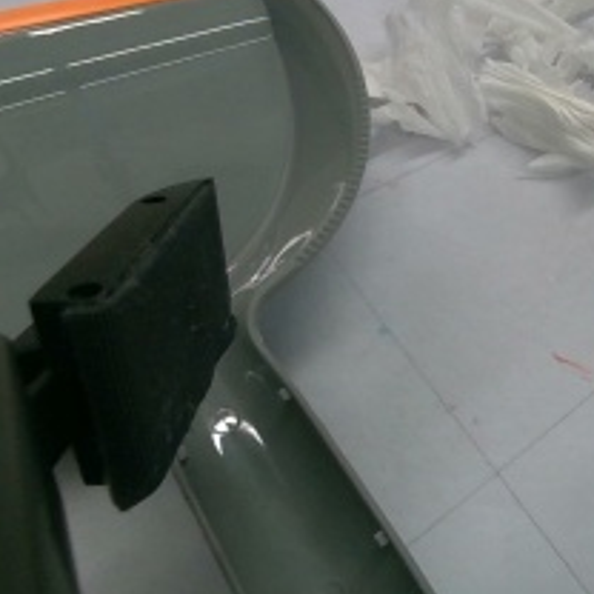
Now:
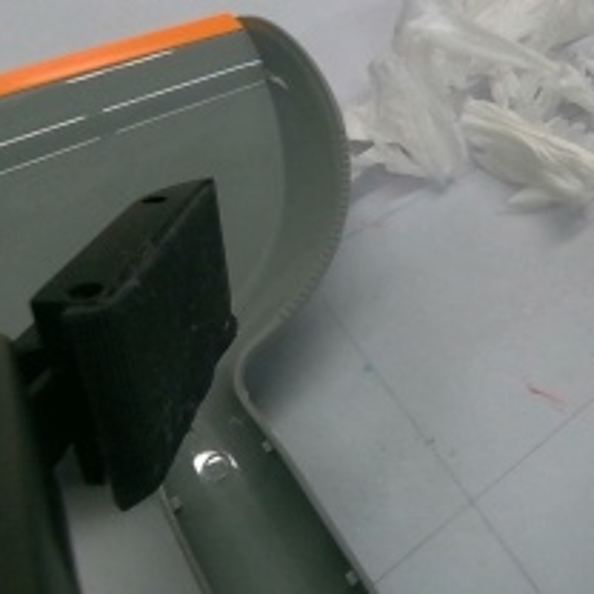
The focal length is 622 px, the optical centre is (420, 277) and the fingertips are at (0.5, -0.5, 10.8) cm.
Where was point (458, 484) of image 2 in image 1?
[482, 454]
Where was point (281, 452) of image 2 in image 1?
[301, 404]
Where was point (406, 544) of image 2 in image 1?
[429, 516]
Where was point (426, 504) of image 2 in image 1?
[449, 474]
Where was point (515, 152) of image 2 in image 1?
[535, 115]
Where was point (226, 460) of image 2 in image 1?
[241, 422]
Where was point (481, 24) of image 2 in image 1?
out of view
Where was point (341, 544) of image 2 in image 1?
[369, 502]
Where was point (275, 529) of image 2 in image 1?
[294, 495]
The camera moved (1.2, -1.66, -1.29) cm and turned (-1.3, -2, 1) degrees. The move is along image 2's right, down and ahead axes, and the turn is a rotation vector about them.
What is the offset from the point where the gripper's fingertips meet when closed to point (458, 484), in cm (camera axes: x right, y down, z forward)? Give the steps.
Match in image 1: (482, 454)
Lens distortion: small
Without the rotation = (482, 454) rotated by (1.3, 2, -1) degrees = (507, 438)
Shift in x = 507 - 458 = 49 px
Pixels from centre = 507 - 420 = 87 px
Depth = (focal length × move right - pixels from centre × move ahead) / shift = (622 × 1.2 - 87 × (-1.29)) / 49 = (746.4 - (-112.23)) / 49 = 858.63 / 49 = 17.5 cm
Right of the camera = (x - centre x) × depth / focal length = (458 - 420) × 17.5 / 622 = 1.1 cm
Down from the camera = (y - centre y) × depth / focal length = (484 - 277) × 17.5 / 622 = 5.8 cm
From the fingertips = (right, down, depth) - fingertips = (1.1, 5.8, 17.5) - (0.5, -0.5, 10.8) = (0.6, 6.3, 6.7) cm
Between the fingers? no
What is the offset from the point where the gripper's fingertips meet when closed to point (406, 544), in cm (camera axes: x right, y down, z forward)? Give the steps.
Match in image 1: (429, 516)
Lens distortion: small
Without the rotation = (429, 516) rotated by (1.3, 2, -1) degrees = (455, 500)
Shift in x = 455 - 406 = 49 px
Pixels from centre = 455 - 420 = 35 px
Depth = (focal length × move right - pixels from centre × move ahead) / shift = (622 × 1.2 - 35 × (-1.29)) / 49 = (746.4 - (-45.15)) / 49 = 791.55 / 49 = 16.2 cm
Right of the camera = (x - centre x) × depth / focal length = (406 - 420) × 16.2 / 622 = -0.4 cm
Down from the camera = (y - centre y) × depth / focal length = (544 - 277) × 16.2 / 622 = 7.0 cm
From the fingertips = (right, down, depth) - fingertips = (-0.4, 7.0, 16.2) - (0.5, -0.5, 10.8) = (-0.9, 7.5, 5.4) cm
Between the fingers? no
